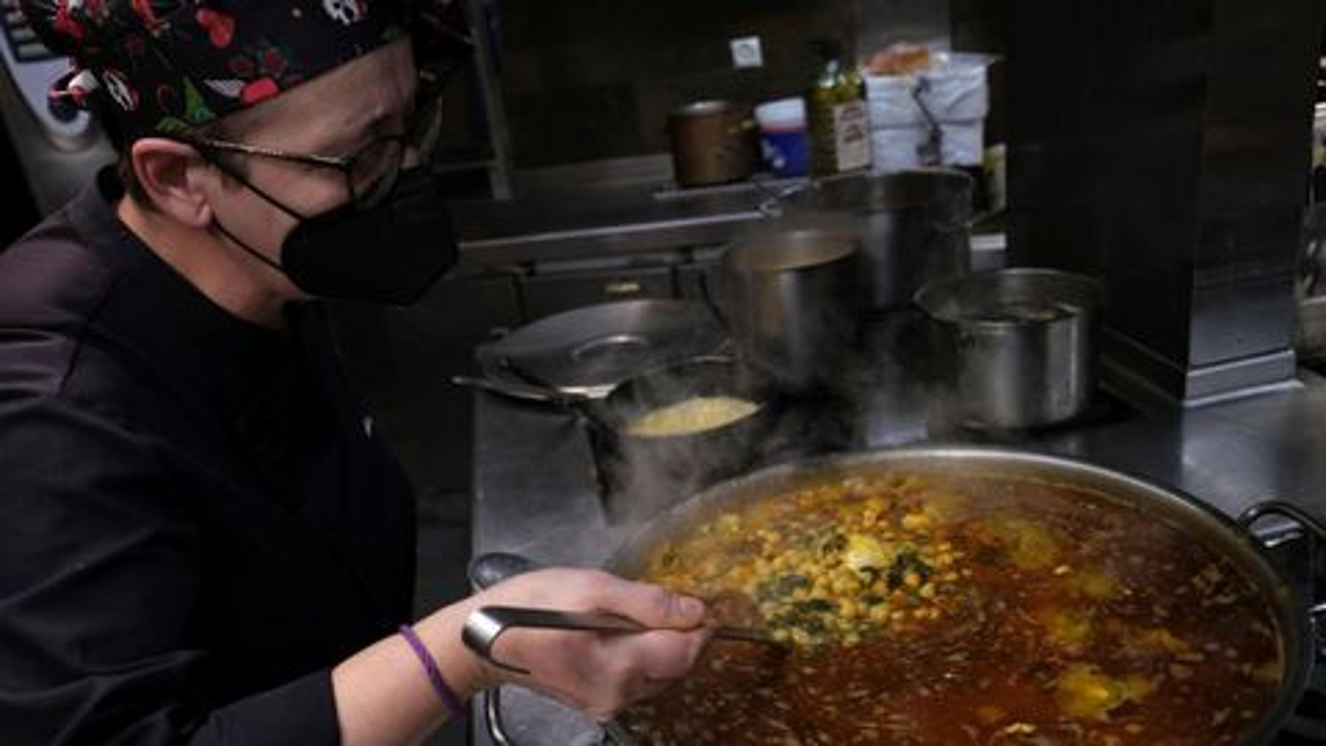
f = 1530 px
Query: Next: overall length of the green olive oil bottle.
A: 0.17 m
B: 0.25 m
Result: B
Query: Next: overall length of the pot lid.
A: 0.35 m
B: 0.21 m
Result: A
Query: Which of the pot lid and the green olive oil bottle is at the front, depth-wise?
A: the pot lid
B: the green olive oil bottle
Result: A
Query: What's the distance between the pot lid at column 603, row 343 and the green olive oil bottle at column 838, row 114?
A: 0.99 m
B: 0.61 m
C: 0.38 m
D: 1.58 m
Result: A
